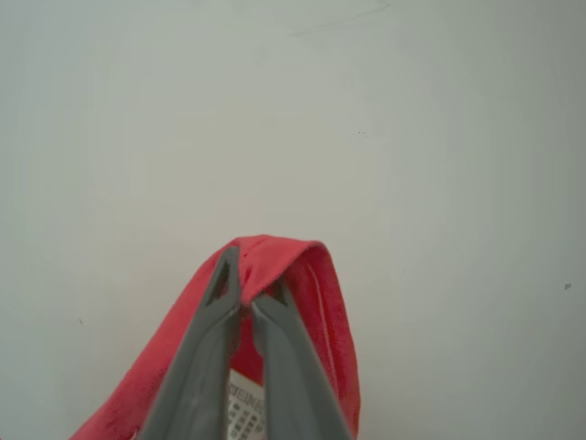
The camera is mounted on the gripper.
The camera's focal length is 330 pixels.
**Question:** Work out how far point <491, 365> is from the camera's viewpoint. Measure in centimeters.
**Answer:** 34.8 cm

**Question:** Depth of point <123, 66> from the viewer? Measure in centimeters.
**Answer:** 37.3 cm

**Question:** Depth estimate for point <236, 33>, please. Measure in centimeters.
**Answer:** 34.9 cm

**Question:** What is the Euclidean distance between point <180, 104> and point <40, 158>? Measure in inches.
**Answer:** 8.5 in

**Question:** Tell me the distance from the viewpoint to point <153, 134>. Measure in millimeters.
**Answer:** 379 mm

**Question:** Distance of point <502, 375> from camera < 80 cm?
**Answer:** Yes

